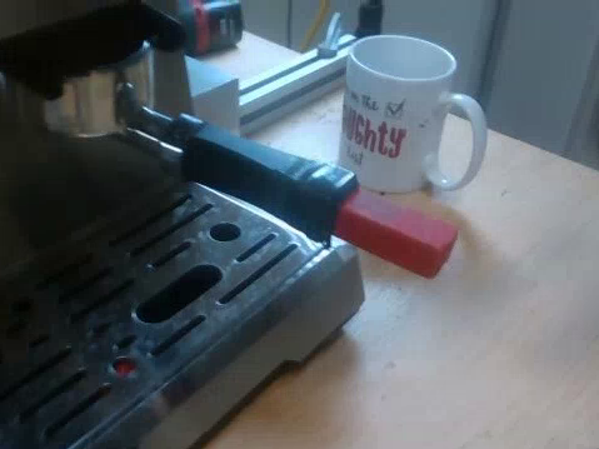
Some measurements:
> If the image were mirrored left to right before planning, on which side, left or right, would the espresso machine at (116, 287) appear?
right
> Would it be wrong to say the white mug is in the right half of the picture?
no
